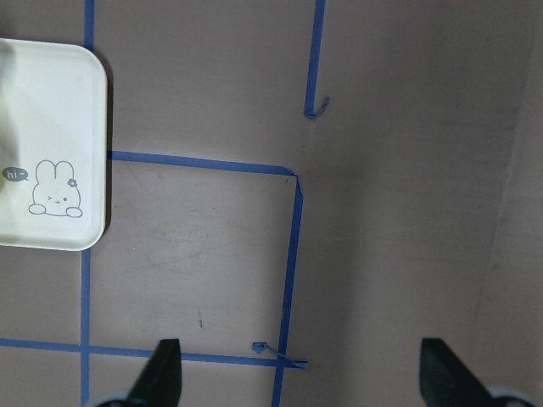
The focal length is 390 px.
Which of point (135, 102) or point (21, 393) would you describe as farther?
point (21, 393)

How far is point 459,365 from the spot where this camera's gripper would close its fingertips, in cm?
5.9

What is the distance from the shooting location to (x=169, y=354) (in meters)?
0.131

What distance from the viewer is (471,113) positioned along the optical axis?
0.440 metres

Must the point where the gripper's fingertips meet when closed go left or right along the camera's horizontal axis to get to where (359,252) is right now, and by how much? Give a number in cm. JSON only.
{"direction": "right", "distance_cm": 8.9}

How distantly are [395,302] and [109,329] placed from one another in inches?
13.73

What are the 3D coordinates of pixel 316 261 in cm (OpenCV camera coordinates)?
(5.1, 6.7, 46.8)

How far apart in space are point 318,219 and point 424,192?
12.6 centimetres

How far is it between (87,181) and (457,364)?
1.381 ft

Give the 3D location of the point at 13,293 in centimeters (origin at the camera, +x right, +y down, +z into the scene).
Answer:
(-30.8, 10.5, 46.5)

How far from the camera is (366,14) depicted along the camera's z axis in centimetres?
41.8

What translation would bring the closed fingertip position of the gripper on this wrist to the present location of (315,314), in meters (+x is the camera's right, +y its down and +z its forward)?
(0.038, 0.075, 0.320)

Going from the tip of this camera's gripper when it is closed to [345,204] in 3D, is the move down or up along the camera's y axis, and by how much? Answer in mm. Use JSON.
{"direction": "up", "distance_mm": 58}

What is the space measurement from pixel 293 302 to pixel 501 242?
258 millimetres

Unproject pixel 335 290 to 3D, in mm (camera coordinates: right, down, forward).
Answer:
(75, 103, 475)

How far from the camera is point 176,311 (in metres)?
0.474

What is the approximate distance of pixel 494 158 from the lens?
45.1 cm

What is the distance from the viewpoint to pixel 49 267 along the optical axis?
460 millimetres

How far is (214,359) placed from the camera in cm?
48.7

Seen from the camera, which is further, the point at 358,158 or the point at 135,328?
the point at 135,328

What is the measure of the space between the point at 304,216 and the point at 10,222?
1.101ft

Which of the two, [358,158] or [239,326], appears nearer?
[358,158]

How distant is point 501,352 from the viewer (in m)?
0.497

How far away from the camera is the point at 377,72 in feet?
1.409

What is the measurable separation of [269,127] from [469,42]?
0.773 ft
